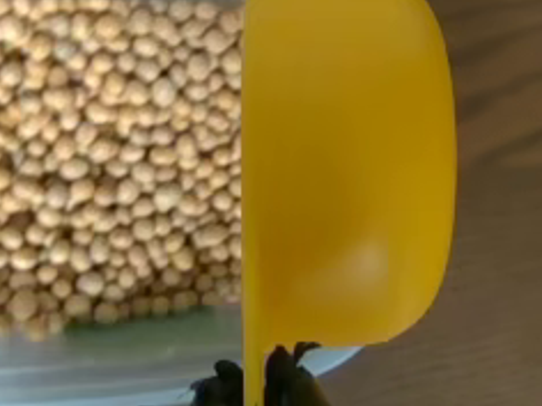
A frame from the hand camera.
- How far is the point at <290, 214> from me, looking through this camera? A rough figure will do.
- around 4 inches
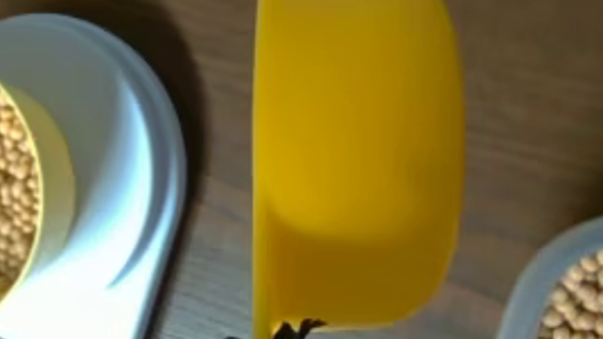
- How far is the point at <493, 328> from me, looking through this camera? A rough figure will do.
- around 13 inches
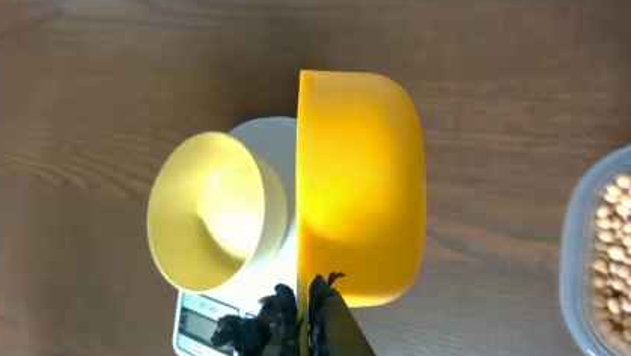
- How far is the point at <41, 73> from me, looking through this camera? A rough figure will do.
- around 27 inches
